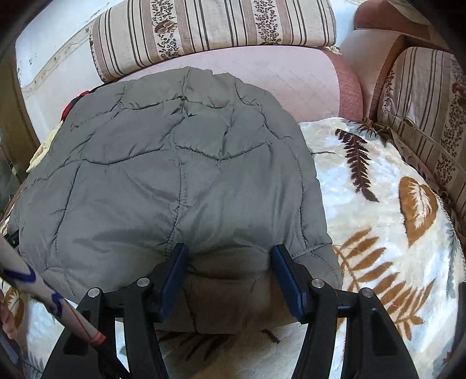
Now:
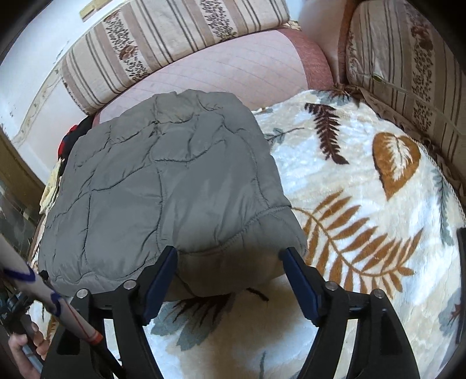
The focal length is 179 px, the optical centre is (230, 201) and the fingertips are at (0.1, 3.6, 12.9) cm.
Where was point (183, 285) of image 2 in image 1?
[188, 312]
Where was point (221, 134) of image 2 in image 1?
[264, 136]
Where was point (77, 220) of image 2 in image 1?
[55, 195]
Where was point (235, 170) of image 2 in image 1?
[279, 186]
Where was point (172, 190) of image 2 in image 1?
[196, 194]
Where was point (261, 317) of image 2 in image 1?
[268, 362]
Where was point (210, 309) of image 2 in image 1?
[203, 343]
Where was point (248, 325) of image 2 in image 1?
[251, 369]
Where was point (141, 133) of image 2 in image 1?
[162, 106]
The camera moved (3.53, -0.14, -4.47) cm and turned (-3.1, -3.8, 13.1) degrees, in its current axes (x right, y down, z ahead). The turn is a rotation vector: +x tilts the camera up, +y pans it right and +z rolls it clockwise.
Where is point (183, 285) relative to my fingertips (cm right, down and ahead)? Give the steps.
Same point in image 1: (188, 312)
Lens distortion: too large to triangulate
Depth by eye ~ 13.7 cm
Right of the camera ~ -4.0 cm
Down from the camera ~ 7.1 cm
Offset = (right, down, depth) - fingertips = (-4.0, 7.1, 13.7) - (0.1, 3.6, 12.9) = (-4.1, 3.5, 0.8) cm
Between the fingers? no
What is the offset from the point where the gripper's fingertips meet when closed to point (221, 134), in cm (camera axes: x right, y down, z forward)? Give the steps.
Same point in image 1: (264, 136)
Lens distortion: small
Corrected for the turn = (264, 136) rotated by (3.1, 3.8, -13.1) degrees = (260, 116)
Disparity in x = 260 - 221 = 39 px
Pixels from centre = 260 - 230 = 30 px
Depth = (focal length * move right - pixels from centre * move ahead) / disparity = (179 * 3.53 - 30 * (-4.47)) / 39 = (631.87 - (-134.1)) / 39 = 765.97 / 39 = 19.6 cm
Right of the camera ~ -1.0 cm
Down from the camera ~ -7.7 cm
Offset = (right, down, depth) - fingertips = (-1.0, -7.7, 19.6) - (0.1, 3.6, 12.9) = (-1.1, -11.3, 6.7) cm
Between the fingers? no
